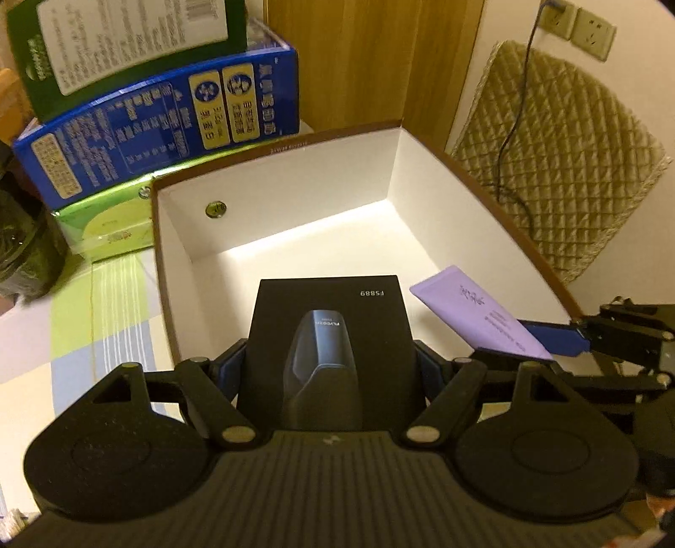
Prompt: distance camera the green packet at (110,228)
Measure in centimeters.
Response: 27.1cm

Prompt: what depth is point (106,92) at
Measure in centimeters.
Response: 17.9cm

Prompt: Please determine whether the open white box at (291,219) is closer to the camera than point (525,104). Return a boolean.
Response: true

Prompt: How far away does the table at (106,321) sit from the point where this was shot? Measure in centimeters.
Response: 27.0cm

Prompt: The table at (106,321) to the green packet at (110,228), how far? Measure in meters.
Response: 0.099m

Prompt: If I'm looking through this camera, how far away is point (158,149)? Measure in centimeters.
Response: 24.1cm

